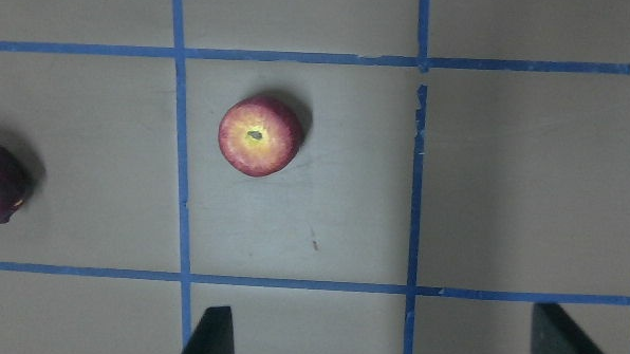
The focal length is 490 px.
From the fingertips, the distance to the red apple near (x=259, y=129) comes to 11.5 inches.
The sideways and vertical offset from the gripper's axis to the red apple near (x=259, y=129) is 3.4 inches left and 1.4 inches up.
